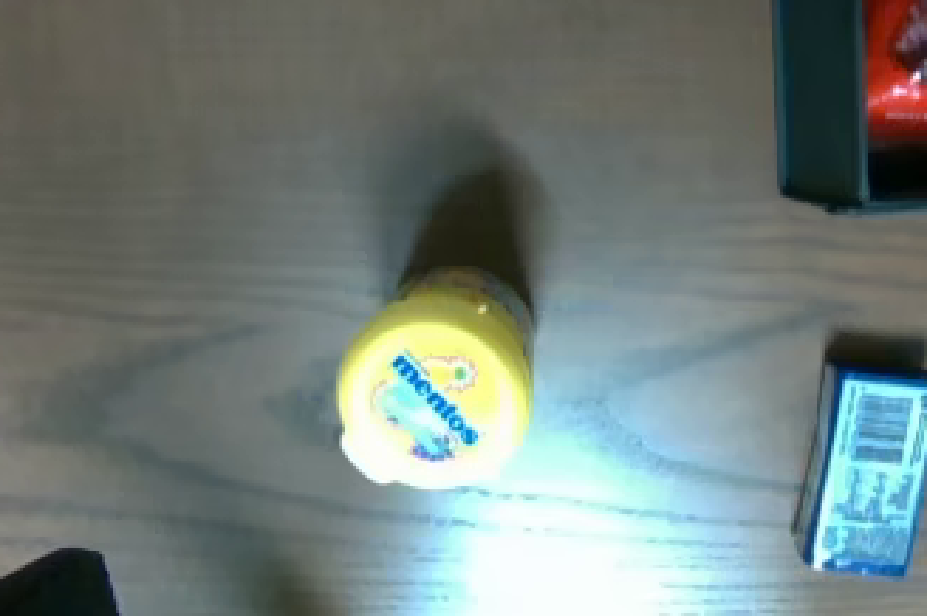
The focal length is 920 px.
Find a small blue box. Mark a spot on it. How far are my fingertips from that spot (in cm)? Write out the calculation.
Where the fingertips would meet: pixel (520, 602), depth ≈ 9.5 cm
Small blue box: pixel (877, 405), depth ≈ 32.9 cm
Forward = object depth − fingertip depth = 32.9 − 9.5 = 23.4 cm
Right of the fingertips ≈ 12.6 cm
Down from the fingertips ≈ 1.2 cm
Straight-line distance = √(forward² + right² + down²) = √(23.4² + 12.6² + 1.2²) = 26.6 cm
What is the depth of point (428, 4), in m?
0.332
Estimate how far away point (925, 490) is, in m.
0.358
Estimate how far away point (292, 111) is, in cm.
33.9
